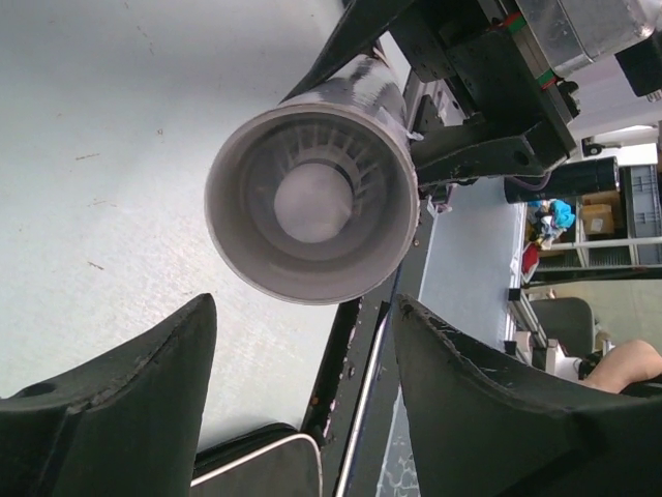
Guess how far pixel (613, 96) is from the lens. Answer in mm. 456 millimetres
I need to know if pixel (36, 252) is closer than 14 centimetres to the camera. No
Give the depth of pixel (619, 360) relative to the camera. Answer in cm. 100.5 centimetres
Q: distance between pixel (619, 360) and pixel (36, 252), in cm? 113.3 centimetres
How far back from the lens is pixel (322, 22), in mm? 480 millimetres
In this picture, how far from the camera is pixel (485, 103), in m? 0.211 metres
